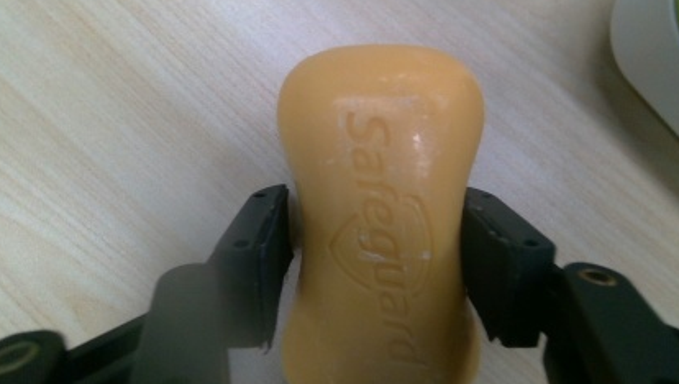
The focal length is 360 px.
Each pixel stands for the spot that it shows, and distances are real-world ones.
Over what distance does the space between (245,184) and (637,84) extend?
0.111 metres

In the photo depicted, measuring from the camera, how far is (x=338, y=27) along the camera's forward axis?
4.14 inches

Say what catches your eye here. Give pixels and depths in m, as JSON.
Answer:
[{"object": "soap dish", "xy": [656, 51], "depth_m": 0.083}]

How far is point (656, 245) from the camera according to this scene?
0.108 metres

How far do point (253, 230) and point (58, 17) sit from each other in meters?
0.096

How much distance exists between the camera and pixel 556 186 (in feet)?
0.352

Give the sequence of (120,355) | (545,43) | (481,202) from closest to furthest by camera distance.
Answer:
(120,355)
(481,202)
(545,43)

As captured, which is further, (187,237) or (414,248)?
(187,237)

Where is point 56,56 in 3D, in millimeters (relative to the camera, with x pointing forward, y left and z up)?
(106, 85, 41)

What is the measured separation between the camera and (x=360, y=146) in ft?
0.222

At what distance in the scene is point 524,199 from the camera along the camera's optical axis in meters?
0.108

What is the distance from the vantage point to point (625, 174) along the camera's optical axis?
0.351 ft

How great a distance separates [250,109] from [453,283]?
74mm

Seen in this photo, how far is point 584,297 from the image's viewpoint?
5.9 cm

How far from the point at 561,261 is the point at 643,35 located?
0.209ft

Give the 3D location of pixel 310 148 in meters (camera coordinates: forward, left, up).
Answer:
(0.071, 0.006, 0.009)

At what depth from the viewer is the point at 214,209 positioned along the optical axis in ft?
0.356

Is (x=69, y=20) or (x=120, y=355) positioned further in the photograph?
(x=69, y=20)
